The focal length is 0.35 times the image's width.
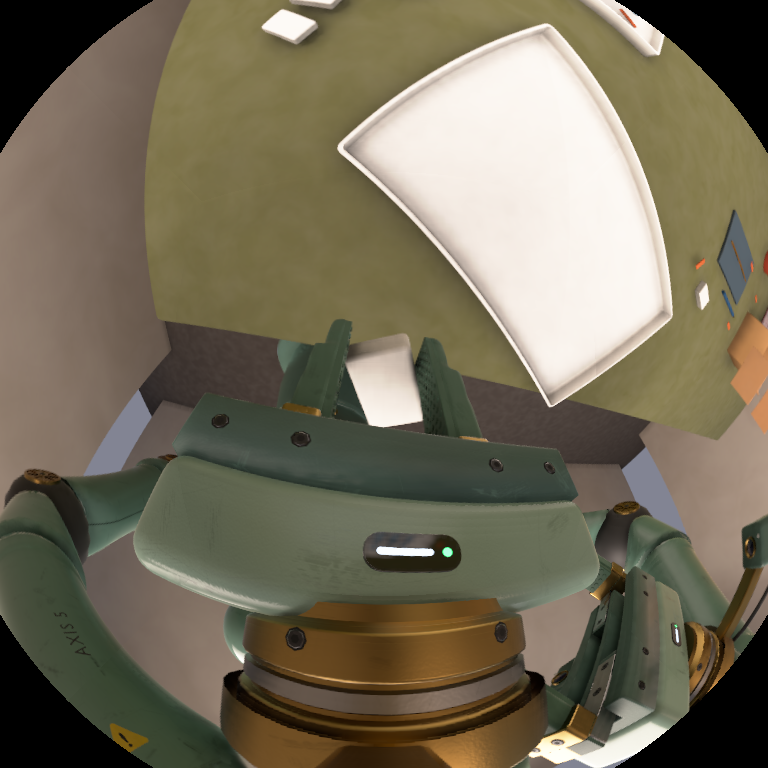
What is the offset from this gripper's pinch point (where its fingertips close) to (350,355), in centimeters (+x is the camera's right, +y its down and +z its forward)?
(-1.8, 0.8, -1.2)

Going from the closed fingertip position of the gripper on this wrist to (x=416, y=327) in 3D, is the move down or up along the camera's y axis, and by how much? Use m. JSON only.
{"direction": "up", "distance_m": 0.045}

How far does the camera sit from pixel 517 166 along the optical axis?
0.182 metres

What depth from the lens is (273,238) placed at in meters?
0.242

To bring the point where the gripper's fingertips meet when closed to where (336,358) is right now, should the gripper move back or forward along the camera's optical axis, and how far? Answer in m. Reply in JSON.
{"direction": "back", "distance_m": 0.040}

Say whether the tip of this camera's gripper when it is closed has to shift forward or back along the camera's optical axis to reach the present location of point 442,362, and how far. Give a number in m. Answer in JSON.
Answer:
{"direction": "back", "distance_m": 0.023}

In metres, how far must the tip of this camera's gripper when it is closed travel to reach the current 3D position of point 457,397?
0.060

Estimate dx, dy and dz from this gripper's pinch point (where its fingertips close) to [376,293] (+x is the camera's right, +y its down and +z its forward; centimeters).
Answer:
(-0.9, -7.8, 13.7)

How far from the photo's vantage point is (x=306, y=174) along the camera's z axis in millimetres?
200

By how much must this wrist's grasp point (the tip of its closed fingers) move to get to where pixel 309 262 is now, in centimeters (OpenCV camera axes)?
(-8.1, -10.8, 11.2)

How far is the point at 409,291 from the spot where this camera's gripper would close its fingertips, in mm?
160

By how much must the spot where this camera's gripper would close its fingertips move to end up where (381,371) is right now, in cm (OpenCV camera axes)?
(-0.2, 1.6, -1.0)

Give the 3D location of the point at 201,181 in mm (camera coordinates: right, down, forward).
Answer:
(-198, -220, 186)

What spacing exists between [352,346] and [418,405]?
0.051 meters

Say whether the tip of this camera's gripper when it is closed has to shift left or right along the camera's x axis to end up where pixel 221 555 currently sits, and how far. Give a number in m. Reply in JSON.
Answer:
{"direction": "left", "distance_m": 0.028}

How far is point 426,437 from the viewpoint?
0.226ft

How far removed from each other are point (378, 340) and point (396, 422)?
5.2 centimetres

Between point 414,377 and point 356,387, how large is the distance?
32mm

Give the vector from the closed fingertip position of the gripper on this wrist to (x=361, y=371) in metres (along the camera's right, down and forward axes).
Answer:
(-0.012, 0.016, -0.010)

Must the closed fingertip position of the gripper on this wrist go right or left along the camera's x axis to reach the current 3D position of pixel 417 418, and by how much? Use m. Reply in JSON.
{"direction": "right", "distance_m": 0.020}
